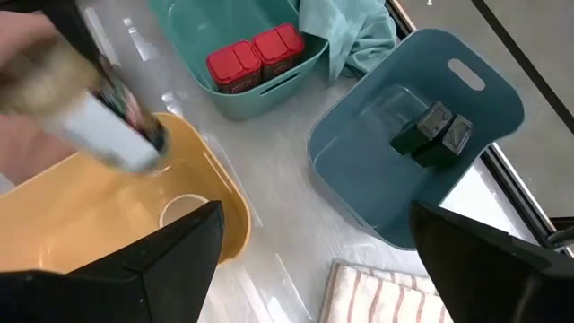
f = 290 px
Say the robot moves its gripper 500 millimeters forward in the direction it's pointing. Would the fingertips end up past where they'd be level with the green bin seen at [237, 98]?
yes
Need to move the gripper toward the red boxy containers seen at [254, 55] — which way sideways should it go?
left
With the green bin seen at [237, 98] fixed, is moving the gripper to the right what it would take to align them?
no
